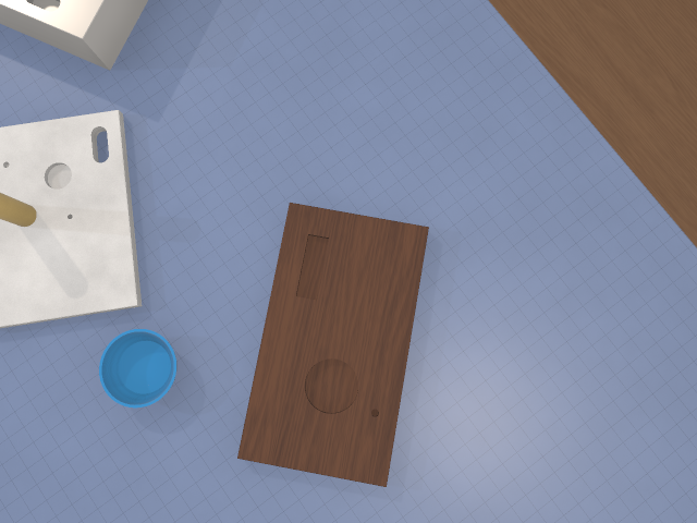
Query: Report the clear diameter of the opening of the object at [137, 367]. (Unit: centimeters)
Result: 5
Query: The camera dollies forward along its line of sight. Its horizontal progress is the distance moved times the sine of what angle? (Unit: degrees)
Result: 9
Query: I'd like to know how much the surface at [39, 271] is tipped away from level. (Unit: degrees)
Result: 0
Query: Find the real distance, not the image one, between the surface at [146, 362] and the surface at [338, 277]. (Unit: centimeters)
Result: 16
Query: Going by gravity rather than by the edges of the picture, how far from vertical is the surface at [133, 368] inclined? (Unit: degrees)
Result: 90
